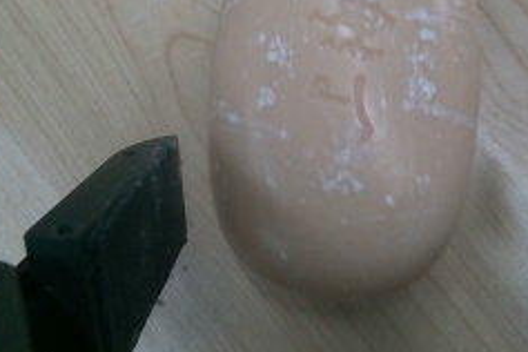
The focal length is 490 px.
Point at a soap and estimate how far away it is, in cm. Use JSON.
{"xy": [344, 83], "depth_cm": 9.4}
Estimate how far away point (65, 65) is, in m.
0.124
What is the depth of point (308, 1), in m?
0.096
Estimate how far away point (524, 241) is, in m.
0.117
